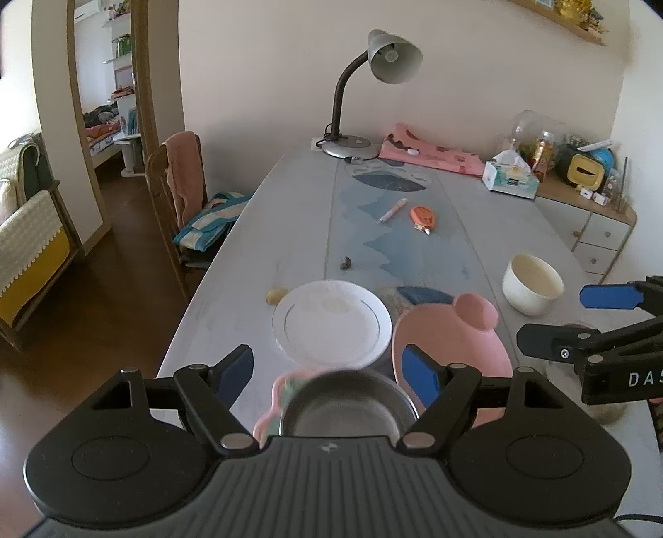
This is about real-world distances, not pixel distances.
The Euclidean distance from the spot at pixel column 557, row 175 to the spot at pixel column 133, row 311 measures 199.2 cm.
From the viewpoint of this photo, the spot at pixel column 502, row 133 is 98.0 cm away.
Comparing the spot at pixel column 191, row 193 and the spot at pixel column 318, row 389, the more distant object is the spot at pixel column 191, row 193.
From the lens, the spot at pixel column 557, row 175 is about 93.5 cm away.
